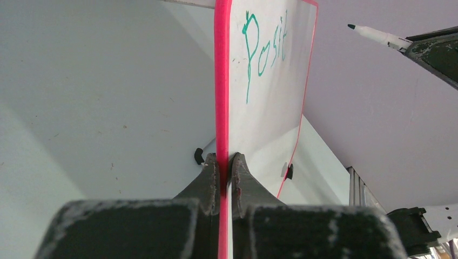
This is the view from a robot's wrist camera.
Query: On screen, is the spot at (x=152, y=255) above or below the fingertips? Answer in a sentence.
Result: The spot at (x=152, y=255) appears below the fingertips in the picture.
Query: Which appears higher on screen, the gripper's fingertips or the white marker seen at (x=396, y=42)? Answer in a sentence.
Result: The white marker seen at (x=396, y=42) is higher in the picture.
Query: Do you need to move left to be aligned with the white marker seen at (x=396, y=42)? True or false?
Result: false
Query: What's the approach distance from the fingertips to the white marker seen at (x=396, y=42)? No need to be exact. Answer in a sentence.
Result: Measured along the approach axis, the fingertips are short of the white marker seen at (x=396, y=42) by 12 centimeters.
